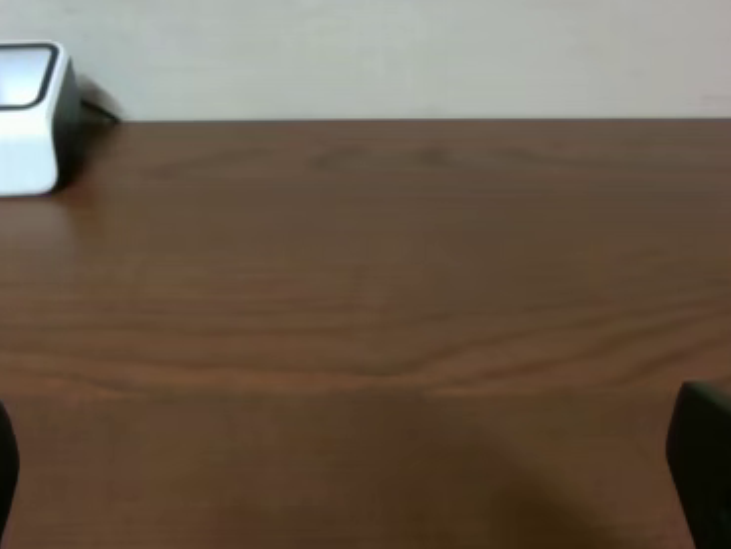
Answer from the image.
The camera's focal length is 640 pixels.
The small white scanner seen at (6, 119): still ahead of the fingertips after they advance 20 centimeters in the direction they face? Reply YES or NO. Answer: YES
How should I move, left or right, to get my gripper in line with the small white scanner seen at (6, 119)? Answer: From what I can see, left.
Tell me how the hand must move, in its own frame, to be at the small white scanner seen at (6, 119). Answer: Shift 23.6 centimeters left, 5.5 centimeters down and 37.5 centimeters forward.
